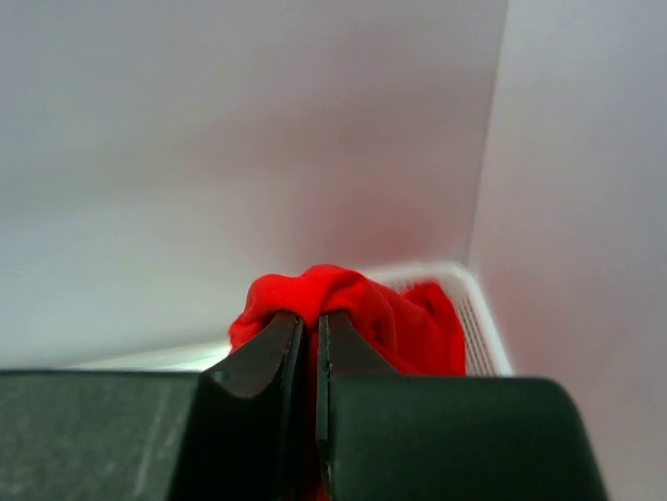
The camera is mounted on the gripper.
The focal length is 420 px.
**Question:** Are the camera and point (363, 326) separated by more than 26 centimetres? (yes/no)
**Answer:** no

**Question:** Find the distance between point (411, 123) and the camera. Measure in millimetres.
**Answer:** around 394 millimetres

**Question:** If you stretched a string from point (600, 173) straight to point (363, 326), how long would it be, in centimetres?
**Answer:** around 21.3 centimetres

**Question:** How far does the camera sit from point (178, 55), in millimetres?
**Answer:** around 329 millimetres

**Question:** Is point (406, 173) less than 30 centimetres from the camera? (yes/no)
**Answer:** no

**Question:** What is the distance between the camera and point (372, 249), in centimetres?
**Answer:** around 53.0 centimetres

